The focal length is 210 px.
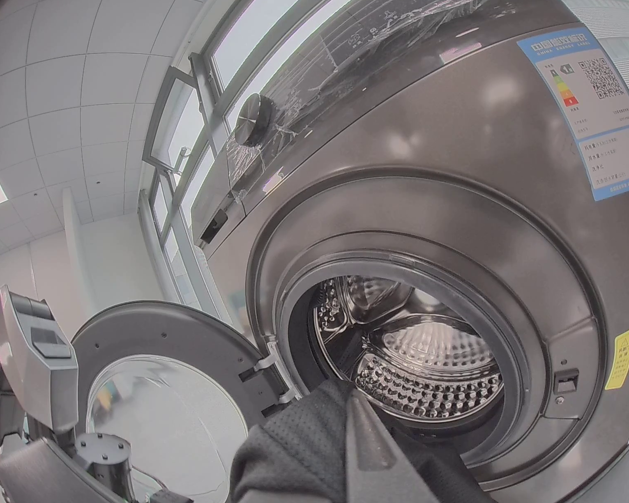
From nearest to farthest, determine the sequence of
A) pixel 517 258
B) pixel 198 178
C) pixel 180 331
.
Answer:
pixel 517 258, pixel 180 331, pixel 198 178

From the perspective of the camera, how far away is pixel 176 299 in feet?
10.62

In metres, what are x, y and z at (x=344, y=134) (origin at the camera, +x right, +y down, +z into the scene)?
(0.023, -0.094, 0.160)

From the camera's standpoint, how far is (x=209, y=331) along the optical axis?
30.5 cm

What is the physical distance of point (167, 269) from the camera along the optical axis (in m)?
3.28

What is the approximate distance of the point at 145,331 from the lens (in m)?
0.27

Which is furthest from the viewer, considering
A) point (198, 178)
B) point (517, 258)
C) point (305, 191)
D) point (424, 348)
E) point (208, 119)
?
point (198, 178)

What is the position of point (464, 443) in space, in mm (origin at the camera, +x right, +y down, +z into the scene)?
(185, 238, 161)

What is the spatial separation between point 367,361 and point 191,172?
2410 millimetres

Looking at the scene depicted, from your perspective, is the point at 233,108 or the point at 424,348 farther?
the point at 233,108

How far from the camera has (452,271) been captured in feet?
0.46

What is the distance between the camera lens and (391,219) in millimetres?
164

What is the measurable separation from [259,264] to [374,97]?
0.24 metres

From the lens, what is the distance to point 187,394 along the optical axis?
10.49 inches

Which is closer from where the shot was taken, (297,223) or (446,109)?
(446,109)

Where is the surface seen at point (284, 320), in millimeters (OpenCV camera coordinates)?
(-43, 94, 284)

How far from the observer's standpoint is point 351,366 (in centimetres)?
48.9

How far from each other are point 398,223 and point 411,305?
0.37m

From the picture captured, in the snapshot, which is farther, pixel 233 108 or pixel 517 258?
pixel 233 108

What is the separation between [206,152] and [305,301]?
208.9cm

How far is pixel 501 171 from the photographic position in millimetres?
99

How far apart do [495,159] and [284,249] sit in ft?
0.72

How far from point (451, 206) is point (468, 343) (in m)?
0.43
